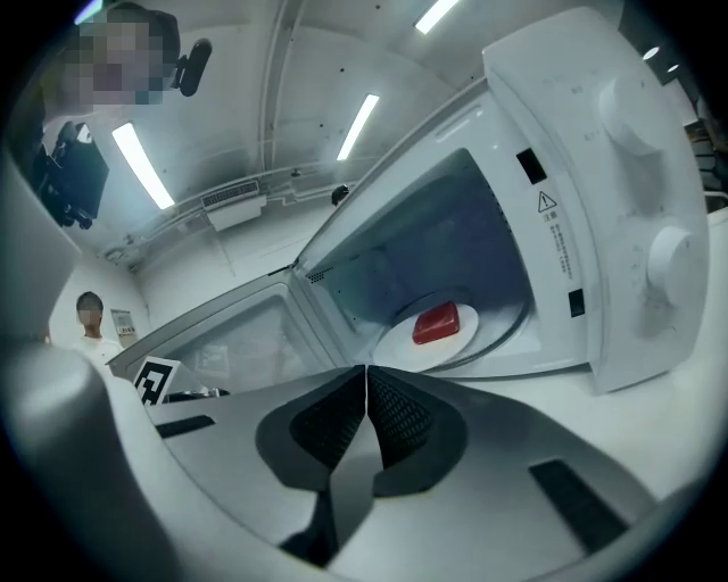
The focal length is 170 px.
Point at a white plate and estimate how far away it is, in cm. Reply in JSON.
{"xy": [398, 344], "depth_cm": 24.3}
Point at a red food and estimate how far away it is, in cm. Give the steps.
Pixel: (438, 324)
Endpoints: (414, 330), (459, 315)
Size in pixels = sqrt((459 - 414)^2 + (330 - 315)^2) = 47 px
True size ≈ 6.0 cm
Distance from the camera = focal length * true size / size in pixels = 170 * 6.0 / 47 = 21.7 cm
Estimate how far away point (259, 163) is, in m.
2.297
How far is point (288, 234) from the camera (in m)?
3.263
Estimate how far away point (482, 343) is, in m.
0.152
